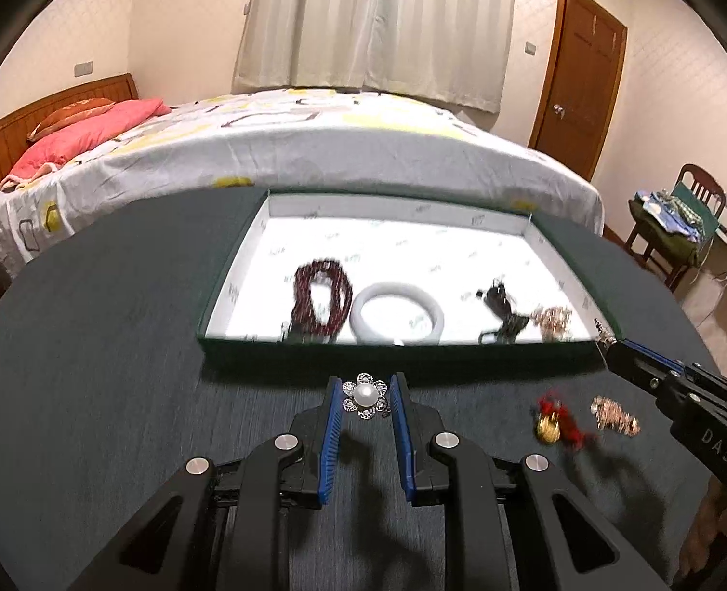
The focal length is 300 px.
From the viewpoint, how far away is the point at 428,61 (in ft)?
4.35

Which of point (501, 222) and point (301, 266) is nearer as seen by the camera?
point (301, 266)

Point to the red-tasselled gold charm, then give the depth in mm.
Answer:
[559, 423], 153 mm

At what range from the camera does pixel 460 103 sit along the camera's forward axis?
1.52 m

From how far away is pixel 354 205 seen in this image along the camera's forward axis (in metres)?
0.32

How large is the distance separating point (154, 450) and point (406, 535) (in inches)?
5.85

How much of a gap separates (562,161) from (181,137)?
250.5cm

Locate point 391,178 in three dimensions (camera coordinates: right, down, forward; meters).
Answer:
(0.049, -0.206, 0.489)

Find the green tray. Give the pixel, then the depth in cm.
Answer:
[411, 358], 16.6 cm

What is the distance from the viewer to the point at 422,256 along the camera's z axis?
28.7 centimetres

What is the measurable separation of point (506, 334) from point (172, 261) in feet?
1.05

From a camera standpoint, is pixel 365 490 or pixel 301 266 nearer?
pixel 365 490

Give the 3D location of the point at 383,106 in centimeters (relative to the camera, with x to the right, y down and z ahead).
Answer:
(6.7, -65.3, 87.0)

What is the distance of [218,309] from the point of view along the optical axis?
183 millimetres

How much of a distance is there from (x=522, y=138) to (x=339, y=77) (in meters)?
1.36

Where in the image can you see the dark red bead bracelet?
(323, 298)

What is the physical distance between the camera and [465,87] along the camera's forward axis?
144.6cm

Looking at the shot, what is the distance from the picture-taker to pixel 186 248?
28.0 cm

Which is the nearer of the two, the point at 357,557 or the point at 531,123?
the point at 357,557

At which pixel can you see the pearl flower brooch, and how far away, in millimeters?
(364,400), 118 millimeters

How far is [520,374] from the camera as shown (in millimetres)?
190

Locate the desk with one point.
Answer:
(99,374)
